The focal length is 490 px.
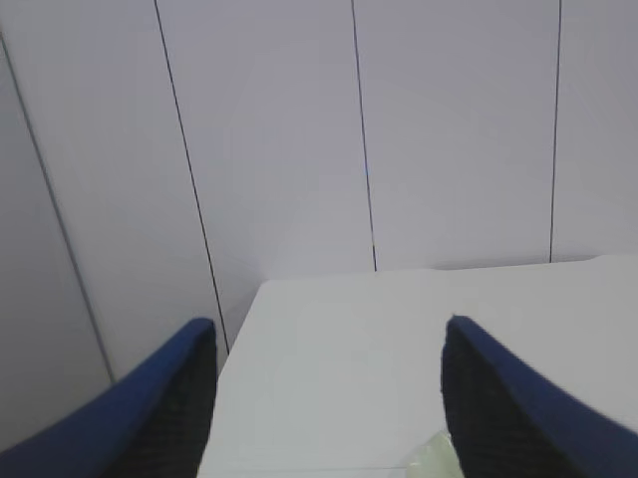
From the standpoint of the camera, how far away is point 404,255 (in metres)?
1.158

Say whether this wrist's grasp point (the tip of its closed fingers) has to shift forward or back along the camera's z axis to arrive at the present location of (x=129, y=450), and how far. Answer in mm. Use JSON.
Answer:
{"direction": "back", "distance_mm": 49}

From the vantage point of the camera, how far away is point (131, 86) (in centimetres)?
106.6

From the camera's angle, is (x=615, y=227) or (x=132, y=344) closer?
(x=615, y=227)

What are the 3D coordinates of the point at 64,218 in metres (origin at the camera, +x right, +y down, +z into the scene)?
(-0.613, -0.011, 1.188)

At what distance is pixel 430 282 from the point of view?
3.602ft

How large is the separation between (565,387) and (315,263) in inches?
23.91

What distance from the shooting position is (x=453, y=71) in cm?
100.5

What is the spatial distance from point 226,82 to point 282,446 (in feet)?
2.380

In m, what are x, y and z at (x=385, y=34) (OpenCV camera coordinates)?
(0.132, -0.379, 0.988)

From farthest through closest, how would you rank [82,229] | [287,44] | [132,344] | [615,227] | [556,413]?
[132,344]
[82,229]
[615,227]
[287,44]
[556,413]

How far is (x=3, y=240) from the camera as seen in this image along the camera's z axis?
1.023 m

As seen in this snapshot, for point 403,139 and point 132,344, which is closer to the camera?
point 403,139

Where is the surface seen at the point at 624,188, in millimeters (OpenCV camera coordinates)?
(656, -74, 1064)

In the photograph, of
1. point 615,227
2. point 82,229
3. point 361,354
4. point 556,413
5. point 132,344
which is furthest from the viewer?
point 132,344

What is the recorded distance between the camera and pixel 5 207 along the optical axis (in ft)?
3.383

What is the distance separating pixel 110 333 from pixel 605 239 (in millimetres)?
1231

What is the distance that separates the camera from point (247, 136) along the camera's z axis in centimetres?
108.4

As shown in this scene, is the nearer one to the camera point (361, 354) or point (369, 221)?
point (361, 354)

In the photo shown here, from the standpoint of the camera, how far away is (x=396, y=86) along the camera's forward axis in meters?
1.022

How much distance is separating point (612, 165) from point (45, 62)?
122.9 cm

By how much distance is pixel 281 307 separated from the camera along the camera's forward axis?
42.04 inches

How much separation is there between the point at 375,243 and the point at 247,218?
30.6cm

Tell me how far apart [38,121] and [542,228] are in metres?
1.156

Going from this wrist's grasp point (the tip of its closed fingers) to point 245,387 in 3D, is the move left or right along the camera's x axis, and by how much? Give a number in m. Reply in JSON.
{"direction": "left", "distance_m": 0.123}

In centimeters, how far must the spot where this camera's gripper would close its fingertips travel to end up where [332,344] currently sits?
80.8

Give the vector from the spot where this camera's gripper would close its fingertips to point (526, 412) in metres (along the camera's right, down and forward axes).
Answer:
(0.030, -0.002, -0.044)
